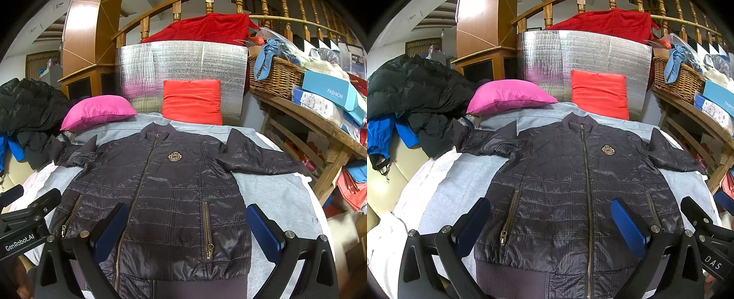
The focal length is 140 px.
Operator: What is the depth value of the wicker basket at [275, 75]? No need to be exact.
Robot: 21 in
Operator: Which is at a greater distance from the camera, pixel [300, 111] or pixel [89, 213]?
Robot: Pixel [300, 111]
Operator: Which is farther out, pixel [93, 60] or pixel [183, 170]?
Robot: Pixel [93, 60]
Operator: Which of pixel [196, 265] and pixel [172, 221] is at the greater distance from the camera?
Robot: Pixel [172, 221]
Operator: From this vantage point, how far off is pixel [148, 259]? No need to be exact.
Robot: 9 in
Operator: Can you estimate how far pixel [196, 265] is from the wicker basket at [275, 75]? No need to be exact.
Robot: 33 in
